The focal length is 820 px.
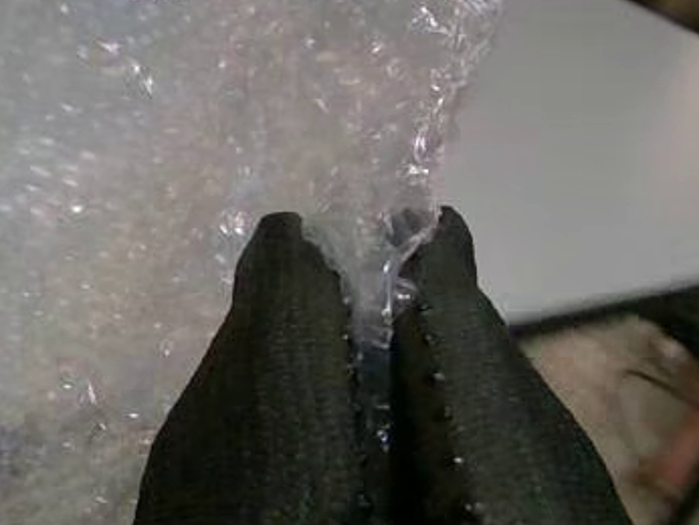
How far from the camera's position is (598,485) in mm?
62

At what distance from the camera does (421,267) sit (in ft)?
0.254

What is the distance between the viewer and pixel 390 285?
0.076m

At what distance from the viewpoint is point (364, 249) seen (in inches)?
3.20

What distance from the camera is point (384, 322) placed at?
0.243 ft

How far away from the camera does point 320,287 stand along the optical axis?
7.5cm

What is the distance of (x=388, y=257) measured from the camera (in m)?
0.080

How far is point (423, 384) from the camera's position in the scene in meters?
0.066
